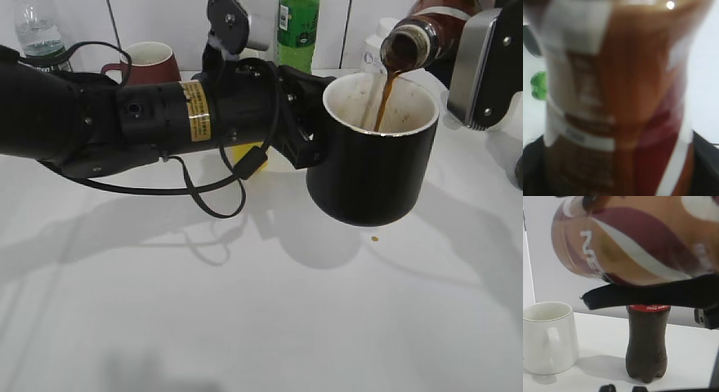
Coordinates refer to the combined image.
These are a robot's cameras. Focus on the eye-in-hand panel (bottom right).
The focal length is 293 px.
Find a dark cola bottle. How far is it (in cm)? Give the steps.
Location: (647, 342)
Edges: (628, 343), (665, 344)
Apparent size = √((665 − 628)² + (344 − 343)²) = 37 px
Actual size ≈ 5.4 cm
Depth = focal length × actual size ÷ apparent size = 293 × 5.4 ÷ 37 = 42.8 cm
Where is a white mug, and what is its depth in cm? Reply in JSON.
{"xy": [547, 338], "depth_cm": 42.4}
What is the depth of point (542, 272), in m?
0.689
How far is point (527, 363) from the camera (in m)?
0.451
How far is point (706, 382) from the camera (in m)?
0.432
